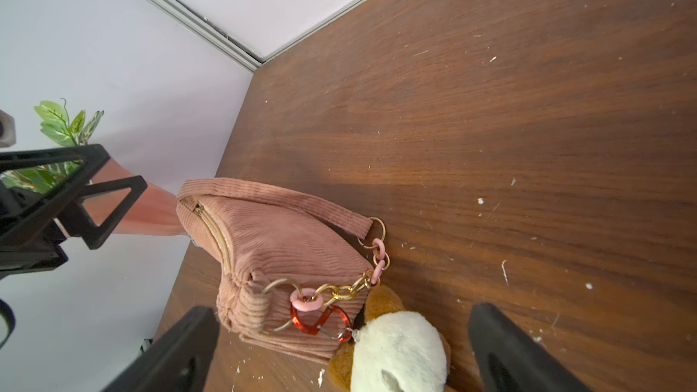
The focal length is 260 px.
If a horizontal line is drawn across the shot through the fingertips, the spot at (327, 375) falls below it.
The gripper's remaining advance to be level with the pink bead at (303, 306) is 0.07 meters.
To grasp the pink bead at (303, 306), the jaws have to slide left.
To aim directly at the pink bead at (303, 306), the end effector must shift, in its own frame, down.
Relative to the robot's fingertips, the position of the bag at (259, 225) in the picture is higher.
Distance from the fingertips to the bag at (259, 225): 0.15 meters.
